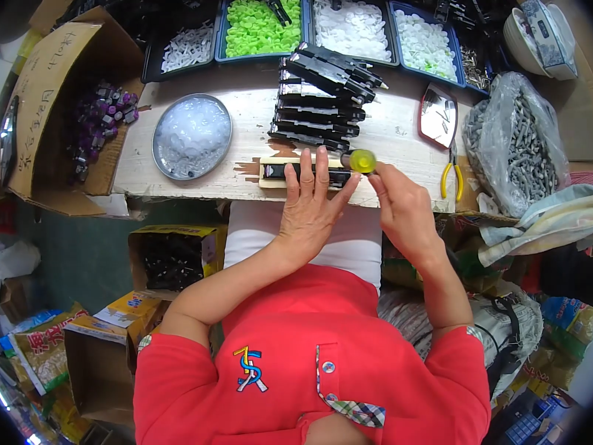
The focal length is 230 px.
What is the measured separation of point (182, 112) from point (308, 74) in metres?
0.214

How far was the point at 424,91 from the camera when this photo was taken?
321 millimetres

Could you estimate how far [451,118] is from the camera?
32.8 centimetres

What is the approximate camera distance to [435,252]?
0.218 meters

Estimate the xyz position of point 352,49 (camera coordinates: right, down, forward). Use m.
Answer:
(0.092, -0.277, 0.283)

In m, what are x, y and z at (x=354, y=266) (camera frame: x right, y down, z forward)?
(0.118, 0.090, 0.452)

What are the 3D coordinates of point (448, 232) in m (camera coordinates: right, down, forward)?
(0.444, 0.033, 0.561)

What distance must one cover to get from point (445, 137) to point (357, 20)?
0.263 m

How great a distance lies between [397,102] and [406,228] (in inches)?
9.82

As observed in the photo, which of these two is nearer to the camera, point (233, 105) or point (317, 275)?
point (233, 105)

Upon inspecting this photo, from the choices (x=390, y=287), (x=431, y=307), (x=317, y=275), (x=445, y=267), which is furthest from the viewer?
(x=390, y=287)

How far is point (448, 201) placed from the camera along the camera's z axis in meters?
0.342

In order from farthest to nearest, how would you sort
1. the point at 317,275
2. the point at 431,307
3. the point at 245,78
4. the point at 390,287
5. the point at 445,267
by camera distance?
the point at 390,287, the point at 317,275, the point at 245,78, the point at 431,307, the point at 445,267

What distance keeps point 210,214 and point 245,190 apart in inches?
31.22

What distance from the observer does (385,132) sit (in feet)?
1.092

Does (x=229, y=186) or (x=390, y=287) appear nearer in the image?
(x=229, y=186)

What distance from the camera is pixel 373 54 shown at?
278 mm

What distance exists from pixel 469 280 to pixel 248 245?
0.675 meters

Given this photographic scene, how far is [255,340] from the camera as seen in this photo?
22.2cm

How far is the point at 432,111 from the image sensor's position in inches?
13.05

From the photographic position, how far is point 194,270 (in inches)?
26.79

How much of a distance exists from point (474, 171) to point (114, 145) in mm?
705

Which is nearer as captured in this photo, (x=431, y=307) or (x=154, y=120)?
(x=431, y=307)
